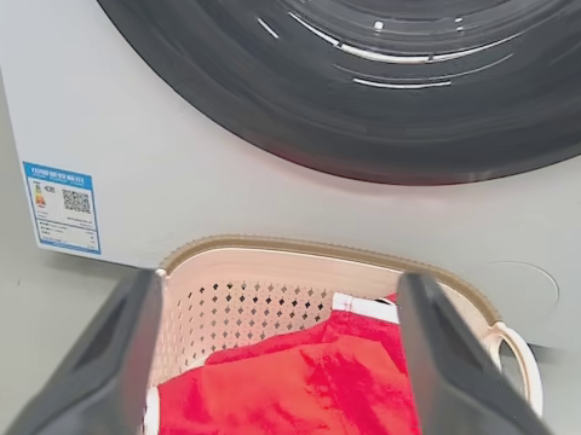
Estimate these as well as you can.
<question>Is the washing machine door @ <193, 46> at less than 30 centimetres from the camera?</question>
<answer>no</answer>
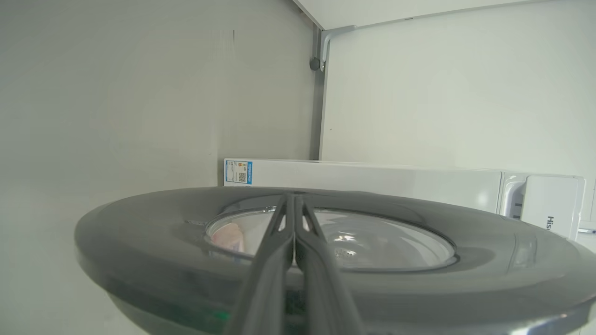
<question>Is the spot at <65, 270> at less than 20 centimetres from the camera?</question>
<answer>no</answer>
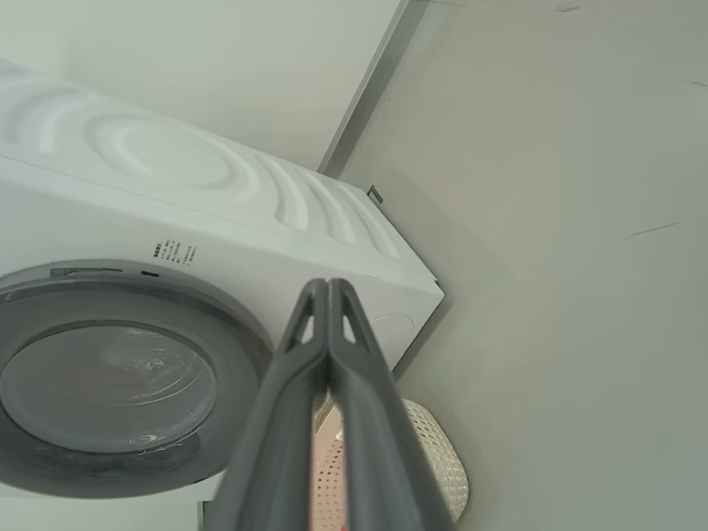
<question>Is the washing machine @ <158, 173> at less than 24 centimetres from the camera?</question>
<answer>no</answer>
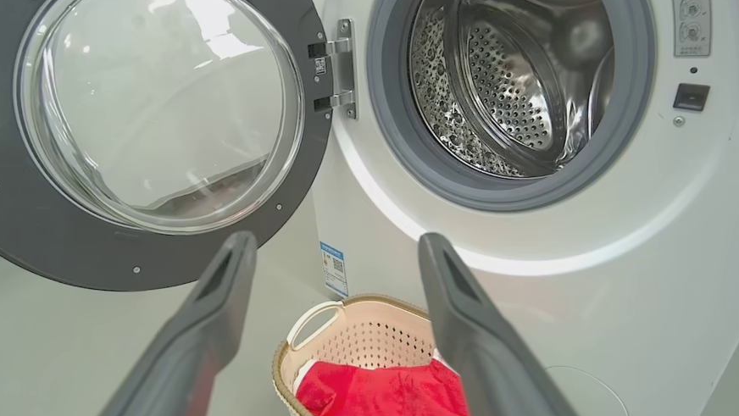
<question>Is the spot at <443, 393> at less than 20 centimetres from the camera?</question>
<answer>no</answer>
